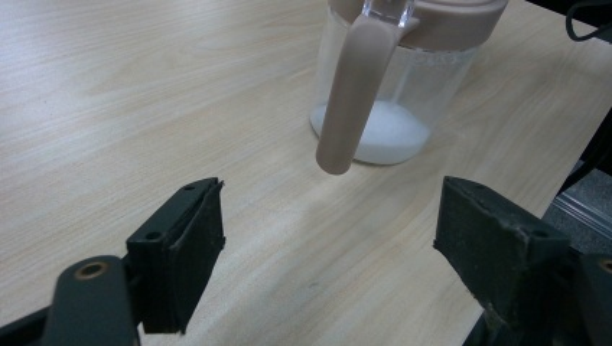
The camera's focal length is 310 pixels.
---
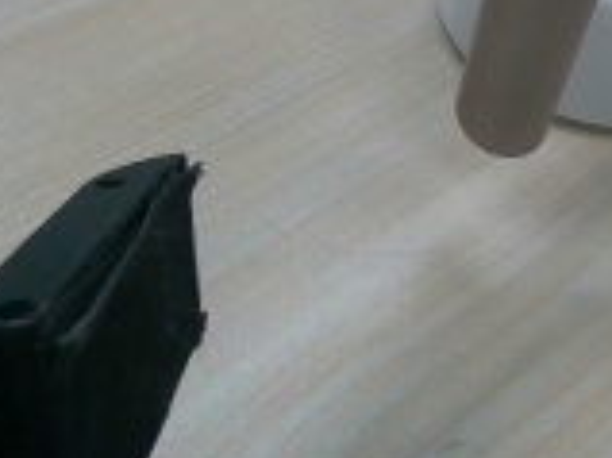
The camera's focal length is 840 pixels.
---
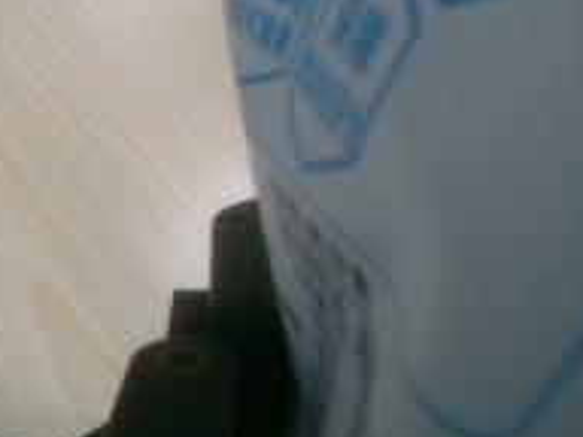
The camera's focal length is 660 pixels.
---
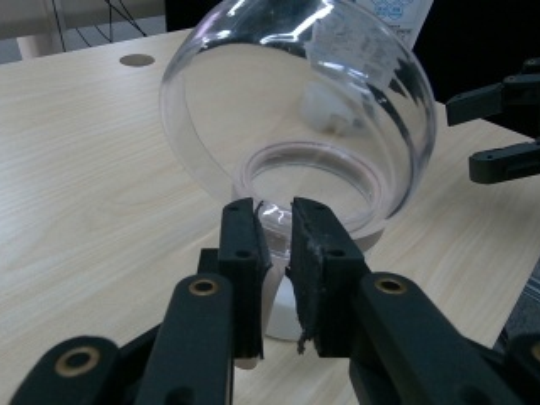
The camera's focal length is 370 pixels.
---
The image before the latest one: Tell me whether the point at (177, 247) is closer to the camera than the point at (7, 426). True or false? false
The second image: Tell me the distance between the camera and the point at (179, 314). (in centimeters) 9.8 centimeters
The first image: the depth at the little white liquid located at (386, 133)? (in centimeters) 17.1 centimeters
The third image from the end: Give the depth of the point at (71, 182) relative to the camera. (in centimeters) 17.4 centimeters
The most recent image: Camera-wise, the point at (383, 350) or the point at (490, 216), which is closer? the point at (383, 350)
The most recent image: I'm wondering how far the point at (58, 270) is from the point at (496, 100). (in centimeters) 34.4 centimeters
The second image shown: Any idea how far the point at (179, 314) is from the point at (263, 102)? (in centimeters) 9.8 centimeters
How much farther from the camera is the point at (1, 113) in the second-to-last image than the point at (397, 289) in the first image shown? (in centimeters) 7.6 centimeters
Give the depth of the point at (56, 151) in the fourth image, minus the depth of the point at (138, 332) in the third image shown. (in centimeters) 12.1 centimeters
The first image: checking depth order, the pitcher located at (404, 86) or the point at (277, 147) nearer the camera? the pitcher located at (404, 86)
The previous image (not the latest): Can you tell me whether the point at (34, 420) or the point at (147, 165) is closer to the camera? the point at (34, 420)
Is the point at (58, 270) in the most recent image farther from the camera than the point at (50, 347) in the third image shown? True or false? true
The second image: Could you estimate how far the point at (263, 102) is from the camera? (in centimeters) 18.8 centimeters
